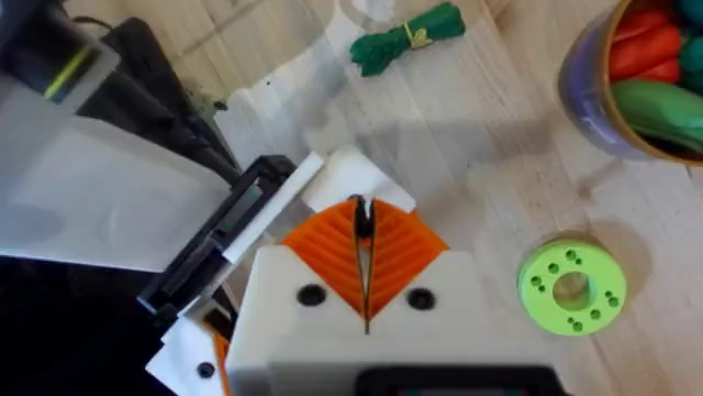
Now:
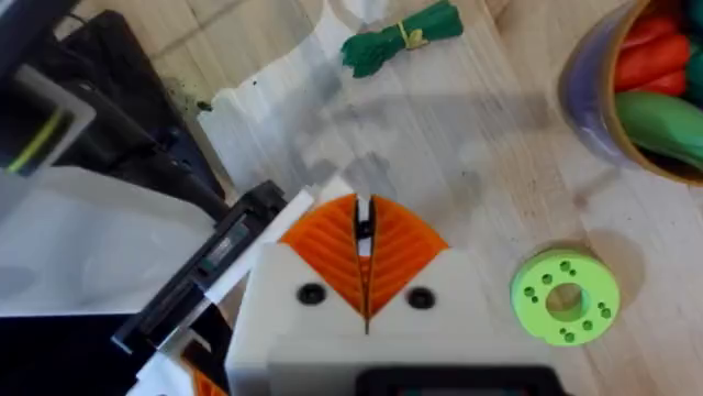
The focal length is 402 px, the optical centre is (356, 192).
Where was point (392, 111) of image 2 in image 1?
[399, 107]
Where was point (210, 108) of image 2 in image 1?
[225, 107]
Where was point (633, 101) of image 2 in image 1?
[629, 89]
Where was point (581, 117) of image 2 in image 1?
[580, 106]
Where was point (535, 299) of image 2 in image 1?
[542, 288]
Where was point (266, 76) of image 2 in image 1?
[278, 76]
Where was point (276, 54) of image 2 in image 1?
[288, 55]
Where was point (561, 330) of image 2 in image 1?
[569, 319]
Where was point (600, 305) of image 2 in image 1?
[607, 294]
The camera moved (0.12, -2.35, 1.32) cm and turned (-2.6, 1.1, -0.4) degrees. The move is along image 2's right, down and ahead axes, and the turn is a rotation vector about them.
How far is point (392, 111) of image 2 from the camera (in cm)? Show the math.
In image 1: (399, 107)
Lens distortion: small
Without the rotation = (399, 107) rotated by (2.6, -1.1, 0.4) degrees = (392, 88)
Shift in y = 88 − 111 = -23 px
Pixels from centre = 88 − 192 = -104 px
Depth = (focal length × move down − pixels from centre × move ahead) / shift = (402 × (-2.35) − (-104) × 1.32) / (-23) = (-944.7 − (-137.28)) / (-23) = -807.42 / (-23) = 35.1 cm
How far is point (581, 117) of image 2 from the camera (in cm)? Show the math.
In image 1: (580, 106)
Lens distortion: small
Without the rotation = (580, 106) rotated by (2.6, -1.1, 0.4) degrees = (573, 89)
Shift in y = 89 − 117 = -28 px
Pixels from centre = 89 − 192 = -103 px
Depth = (focal length × move down − pixels from centre × move ahead) / shift = (402 × (-2.35) − (-103) × 1.32) / (-28) = (-944.7 − (-135.96)) / (-28) = -808.74 / (-28) = 28.9 cm
